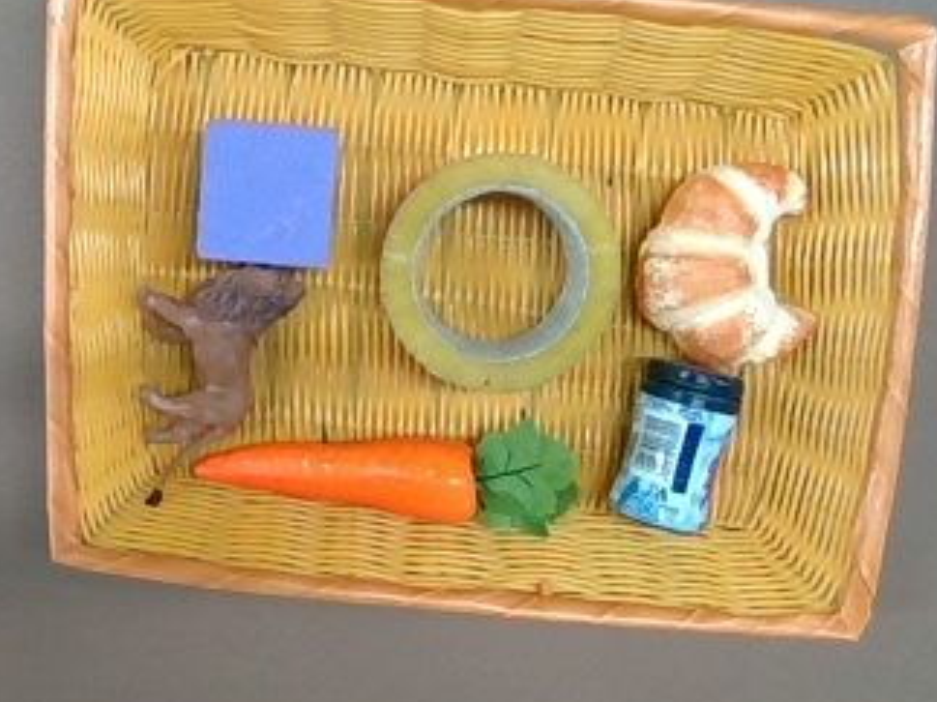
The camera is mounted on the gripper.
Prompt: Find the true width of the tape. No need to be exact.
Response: ~11 centimeters

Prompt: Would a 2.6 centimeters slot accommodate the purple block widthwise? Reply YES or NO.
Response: NO

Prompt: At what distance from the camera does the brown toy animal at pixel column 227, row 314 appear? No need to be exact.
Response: ~55 centimeters

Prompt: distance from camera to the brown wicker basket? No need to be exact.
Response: ~54 centimeters

